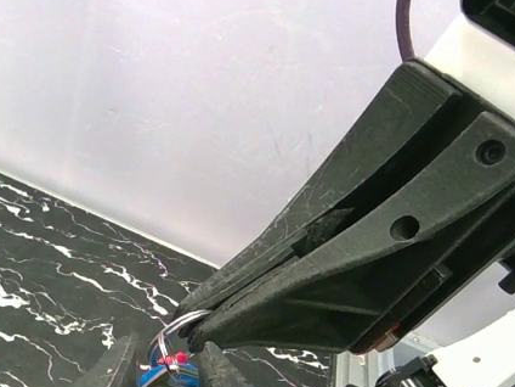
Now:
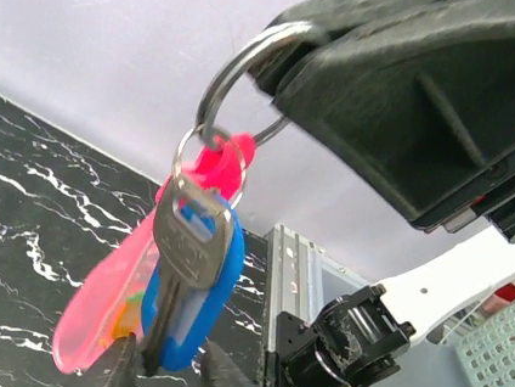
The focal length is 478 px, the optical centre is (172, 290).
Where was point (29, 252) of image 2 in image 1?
[104, 341]
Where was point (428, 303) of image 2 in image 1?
[481, 372]
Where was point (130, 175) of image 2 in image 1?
[195, 265]
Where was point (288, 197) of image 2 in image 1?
hidden
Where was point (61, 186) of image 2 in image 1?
[133, 281]
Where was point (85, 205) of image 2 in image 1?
[154, 295]
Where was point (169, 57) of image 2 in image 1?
[221, 162]
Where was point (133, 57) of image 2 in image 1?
[190, 165]
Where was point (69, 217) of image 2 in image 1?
[140, 307]
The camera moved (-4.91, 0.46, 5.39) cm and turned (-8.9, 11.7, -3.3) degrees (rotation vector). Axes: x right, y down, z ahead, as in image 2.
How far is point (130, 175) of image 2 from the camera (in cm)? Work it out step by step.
Same point in image 1: (195, 265)
Lens distortion: small
Without the rotation = (195, 265) rotated by (8.9, -11.7, 3.3) degrees = (100, 187)
Parallax in x = 100 - 130 = -30 px
Pixels from centre = 100 - 172 = -72 px
Depth = (focal length · move right - pixels from centre · move ahead) / parallax = (478 · (-4.91) - (-72) · 5.39) / (-30) = (-2346.98 - (-388.08)) / (-30) = -1958.9 / (-30) = 65.3 cm
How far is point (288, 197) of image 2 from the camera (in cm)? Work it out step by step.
Same point in image 1: hidden, so can't triangulate
Depth by eye ≈ 72.4 cm
